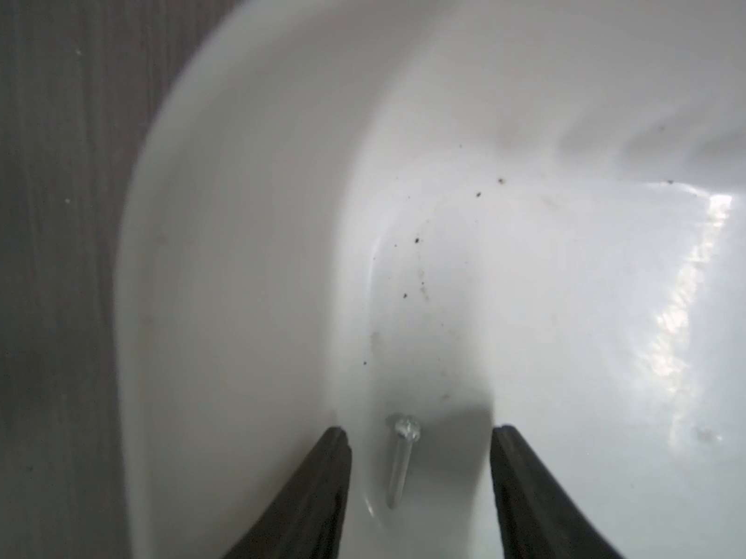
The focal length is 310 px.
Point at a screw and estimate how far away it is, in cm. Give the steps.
Location: (408, 427)
Edges: (400, 500), (408, 415)
Size in the image = √((408 - 400)² + (500 - 415)²) = 85 px
Real size ≈ 3.2 cm
Depth = focal length · real size / size in the image = 310 · 3.2 / 85 = 11.7 cm
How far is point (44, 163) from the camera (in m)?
0.125
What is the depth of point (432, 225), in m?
0.096
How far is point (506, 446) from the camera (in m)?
0.084
